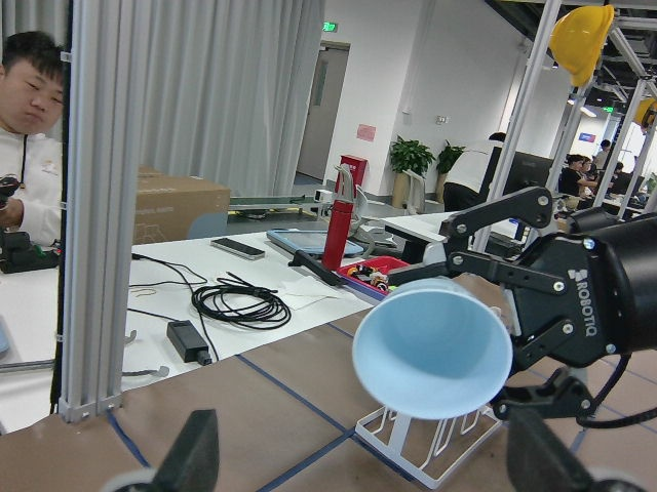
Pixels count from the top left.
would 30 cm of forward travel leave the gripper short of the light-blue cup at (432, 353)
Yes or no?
No
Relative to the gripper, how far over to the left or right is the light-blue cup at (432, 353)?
Right 4.7 cm
